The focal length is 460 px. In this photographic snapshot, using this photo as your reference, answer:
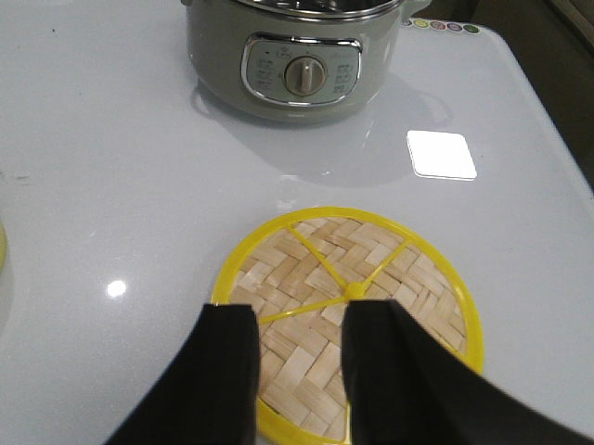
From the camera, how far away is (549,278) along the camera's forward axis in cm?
43.8

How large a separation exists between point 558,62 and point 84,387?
4.055 ft

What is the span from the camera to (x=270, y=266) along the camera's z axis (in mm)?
378

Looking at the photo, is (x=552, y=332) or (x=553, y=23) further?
(x=553, y=23)

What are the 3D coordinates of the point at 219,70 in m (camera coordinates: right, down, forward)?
(-0.079, -0.149, 0.483)

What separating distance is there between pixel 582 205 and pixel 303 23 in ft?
1.189

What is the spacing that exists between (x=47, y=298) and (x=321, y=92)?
31.1 centimetres

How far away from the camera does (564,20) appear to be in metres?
1.114

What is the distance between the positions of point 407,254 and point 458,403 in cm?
34.4

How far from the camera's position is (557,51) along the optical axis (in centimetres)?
113.8

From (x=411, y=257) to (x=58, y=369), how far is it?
0.291m

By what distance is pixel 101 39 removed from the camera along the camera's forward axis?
0.595m

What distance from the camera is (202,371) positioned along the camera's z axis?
79mm

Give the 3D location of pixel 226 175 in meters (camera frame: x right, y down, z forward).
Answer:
(-0.070, -0.038, 0.472)

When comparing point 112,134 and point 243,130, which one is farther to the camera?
point 243,130

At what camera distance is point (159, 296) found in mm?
375

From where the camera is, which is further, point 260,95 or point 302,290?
point 260,95

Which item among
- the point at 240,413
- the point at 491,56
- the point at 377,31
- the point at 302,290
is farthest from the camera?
the point at 491,56

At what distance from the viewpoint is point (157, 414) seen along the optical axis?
2.77 inches

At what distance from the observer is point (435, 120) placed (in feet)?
1.886

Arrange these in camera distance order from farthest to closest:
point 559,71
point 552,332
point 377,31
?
point 559,71, point 377,31, point 552,332

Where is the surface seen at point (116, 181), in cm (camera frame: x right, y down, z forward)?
(-17.3, -3.0, 44.7)

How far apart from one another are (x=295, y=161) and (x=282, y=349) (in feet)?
0.747
